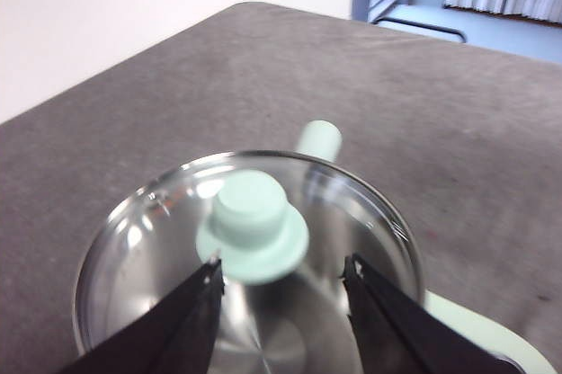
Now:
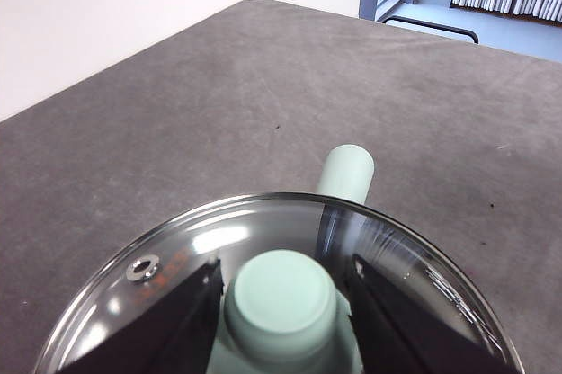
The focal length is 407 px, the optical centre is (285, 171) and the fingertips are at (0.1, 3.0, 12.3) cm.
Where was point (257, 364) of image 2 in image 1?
[234, 242]
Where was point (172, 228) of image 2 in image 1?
[176, 175]
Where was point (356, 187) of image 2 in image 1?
[324, 153]
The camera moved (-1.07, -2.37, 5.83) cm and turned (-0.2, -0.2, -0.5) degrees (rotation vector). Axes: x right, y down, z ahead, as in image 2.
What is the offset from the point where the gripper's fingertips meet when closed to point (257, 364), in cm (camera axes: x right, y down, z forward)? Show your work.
Match in image 1: (234, 242)
Lens distortion: small
Corrected for the turn = (234, 242) rotated by (0.2, 0.2, 0.5) degrees = (235, 240)
Parallax in y = 240 - 364 = -124 px
Pixels from centre = 240 - 171 = 69 px
Depth = (focal length · move down - pixels from centre · move ahead) / parallax = (407 · (-2.37) - 69 · 5.83) / (-124) = (-964.59 - 402.27) / (-124) = -1366.86 / (-124) = 11.0 cm
Right of the camera = (x - centre x) · depth / focal length = (257 - 285) · 11.0 / 407 = -0.8 cm
Down from the camera = (y - centre y) · depth / focal length = (364 - 171) · 11.0 / 407 = 5.2 cm
Offset = (right, down, depth) - fingertips = (-0.8, 5.2, 11.0) - (0.1, 3.0, 12.3) = (-0.9, 2.2, -1.3) cm
Between the fingers? maybe
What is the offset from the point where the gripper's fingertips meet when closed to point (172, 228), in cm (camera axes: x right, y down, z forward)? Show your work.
Match in image 1: (176, 175)
Lens distortion: small
Corrected for the turn = (176, 175) rotated by (0.2, 0.2, 0.5) degrees = (177, 173)
Parallax in y = 173 - 228 = -55 px
Pixels from centre = 173 - 171 = 2 px
Depth = (focal length · move down - pixels from centre · move ahead) / parallax = (407 · (-2.37) - 2 · 5.83) / (-55) = (-964.59 - 11.66) / (-55) = -976.25 / (-55) = 17.8 cm
Right of the camera = (x - centre x) · depth / focal length = (172 - 285) · 17.8 / 407 = -4.9 cm
Down from the camera = (y - centre y) · depth / focal length = (228 - 171) · 17.8 / 407 = 2.5 cm
Offset = (right, down, depth) - fingertips = (-4.9, 2.5, 17.8) - (0.1, 3.0, 12.3) = (-5.0, -0.5, 5.5) cm
Between the fingers? no
